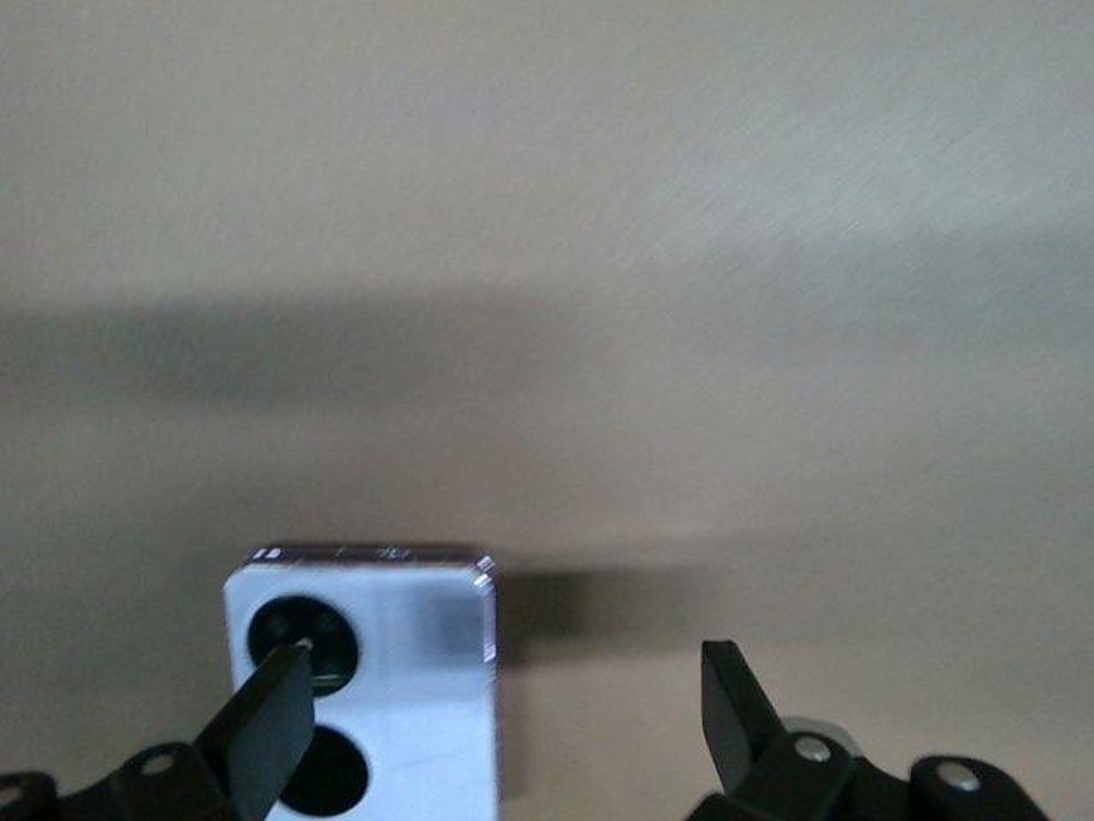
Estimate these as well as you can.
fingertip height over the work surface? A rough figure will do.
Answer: 32 millimetres.
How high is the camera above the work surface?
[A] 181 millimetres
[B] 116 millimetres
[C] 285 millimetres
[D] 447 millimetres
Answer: A
